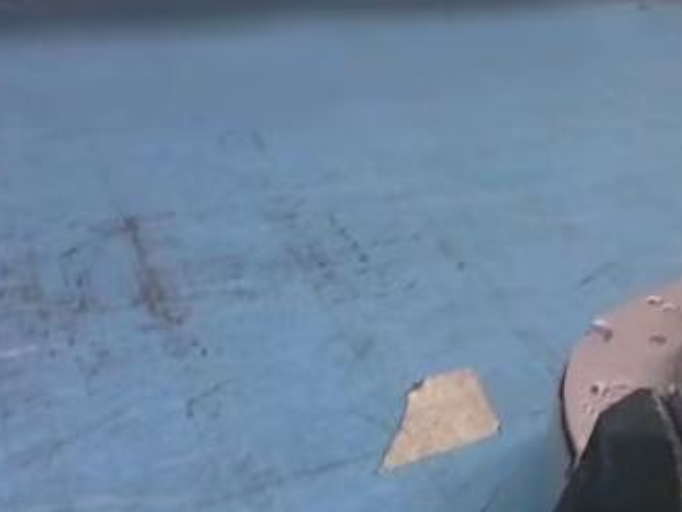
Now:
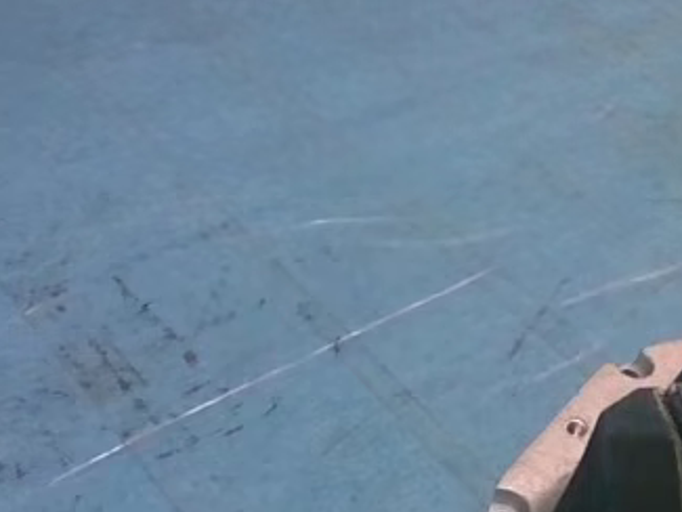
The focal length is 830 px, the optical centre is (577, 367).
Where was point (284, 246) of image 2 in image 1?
[439, 209]
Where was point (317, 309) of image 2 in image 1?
[452, 243]
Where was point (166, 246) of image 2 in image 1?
[364, 202]
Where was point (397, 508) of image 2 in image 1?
[475, 348]
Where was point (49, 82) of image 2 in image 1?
[312, 114]
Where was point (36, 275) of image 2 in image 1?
[283, 208]
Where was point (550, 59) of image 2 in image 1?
[665, 124]
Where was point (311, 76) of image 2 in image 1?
[483, 122]
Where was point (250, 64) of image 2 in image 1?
[443, 112]
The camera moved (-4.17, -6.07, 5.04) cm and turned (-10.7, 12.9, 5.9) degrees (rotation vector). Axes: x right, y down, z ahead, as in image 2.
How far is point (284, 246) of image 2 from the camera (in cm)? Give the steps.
Match in image 1: (439, 209)
Lens distortion: small
With the camera's turn undone = (439, 209) rotated by (10.7, -12.9, -5.9) degrees = (195, 50)
Disparity in y = 50 − 246 = -196 px
Pixels from centre = 50 − 367 = -317 px
Depth = (focal length × move down − pixels from centre × move ahead) ÷ disparity = (830 × (-6.07) − (-317) × 5.04) ÷ (-196) = (-5038.1 − (-1597.68)) ÷ (-196) = -3440.42 ÷ (-196) = 17.6 cm
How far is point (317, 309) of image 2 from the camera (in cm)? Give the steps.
Match in image 1: (452, 243)
Lens distortion: small
With the camera's turn undone = (452, 243) rotated by (10.7, -12.9, -5.9) degrees = (217, 89)
Disparity in y = 89 − 309 = -220 px
Pixels from centre = 89 − 367 = -278 px
Depth = (focal length × move down − pixels from centre × move ahead) ÷ disparity = (830 × (-6.07) − (-278) × 5.04) ÷ (-220) = (-5038.1 − (-1401.12)) ÷ (-220) = -3636.98 ÷ (-220) = 16.5 cm
